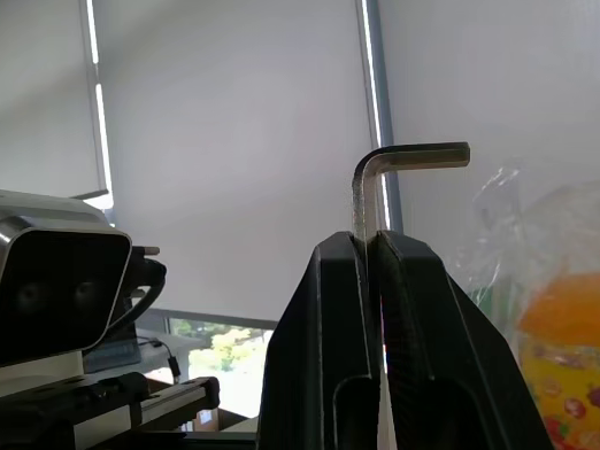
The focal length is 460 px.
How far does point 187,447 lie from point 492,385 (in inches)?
4.08

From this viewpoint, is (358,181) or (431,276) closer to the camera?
(431,276)

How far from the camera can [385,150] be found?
0.104 meters

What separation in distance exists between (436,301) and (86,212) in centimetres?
11.9

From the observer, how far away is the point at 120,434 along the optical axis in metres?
0.137

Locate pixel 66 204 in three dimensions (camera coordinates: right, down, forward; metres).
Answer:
(-0.074, -0.006, 0.143)

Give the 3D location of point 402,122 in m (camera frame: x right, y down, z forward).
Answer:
(0.178, -0.178, 0.782)

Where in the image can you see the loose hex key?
(374, 199)

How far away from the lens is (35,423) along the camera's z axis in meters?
0.113

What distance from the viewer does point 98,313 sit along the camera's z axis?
0.470 ft

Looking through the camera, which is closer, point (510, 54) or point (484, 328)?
point (484, 328)

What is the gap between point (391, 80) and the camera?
789mm

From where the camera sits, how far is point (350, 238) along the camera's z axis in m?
0.093

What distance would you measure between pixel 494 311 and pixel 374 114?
44.1 centimetres

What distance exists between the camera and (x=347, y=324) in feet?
0.215

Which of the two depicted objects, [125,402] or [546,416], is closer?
[125,402]

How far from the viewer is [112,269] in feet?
0.462
